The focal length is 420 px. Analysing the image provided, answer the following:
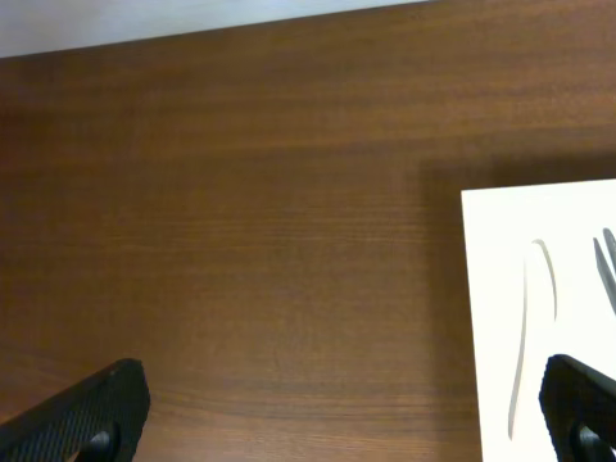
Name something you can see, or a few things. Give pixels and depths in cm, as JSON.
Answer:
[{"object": "pale knife", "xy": [529, 326], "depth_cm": 34.5}]

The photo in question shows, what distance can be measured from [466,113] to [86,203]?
42.7cm

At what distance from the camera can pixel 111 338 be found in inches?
18.18

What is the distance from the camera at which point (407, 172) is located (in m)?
0.399

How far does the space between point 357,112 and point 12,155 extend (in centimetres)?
42.8

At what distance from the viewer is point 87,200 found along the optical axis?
1.638ft

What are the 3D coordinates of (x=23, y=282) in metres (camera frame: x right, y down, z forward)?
(-0.323, 0.059, 0.506)

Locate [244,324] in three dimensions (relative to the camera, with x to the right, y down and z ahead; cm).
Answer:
(-6.2, 9.2, 42.2)

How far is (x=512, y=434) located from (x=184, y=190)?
39.7 centimetres

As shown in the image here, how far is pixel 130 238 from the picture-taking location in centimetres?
47.5

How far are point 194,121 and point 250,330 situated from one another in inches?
9.36

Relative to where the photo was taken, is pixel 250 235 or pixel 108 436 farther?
pixel 250 235

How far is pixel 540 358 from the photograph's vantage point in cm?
33.9

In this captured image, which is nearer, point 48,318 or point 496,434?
point 496,434

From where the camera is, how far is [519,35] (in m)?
0.389

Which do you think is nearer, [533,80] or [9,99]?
[533,80]

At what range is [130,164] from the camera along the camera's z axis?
0.491 meters

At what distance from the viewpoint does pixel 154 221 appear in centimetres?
47.0
